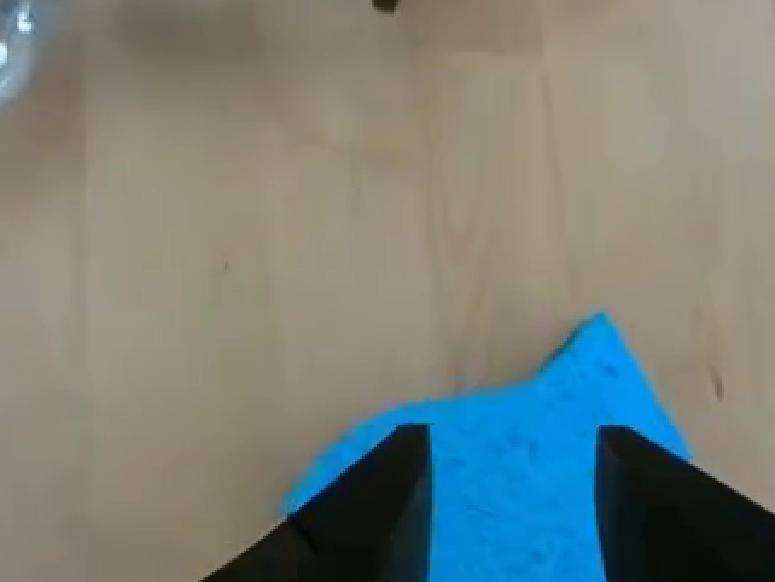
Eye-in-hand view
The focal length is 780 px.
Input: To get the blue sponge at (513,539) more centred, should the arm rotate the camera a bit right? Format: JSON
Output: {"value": "yes"}
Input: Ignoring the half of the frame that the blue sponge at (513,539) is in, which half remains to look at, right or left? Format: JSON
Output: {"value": "left"}
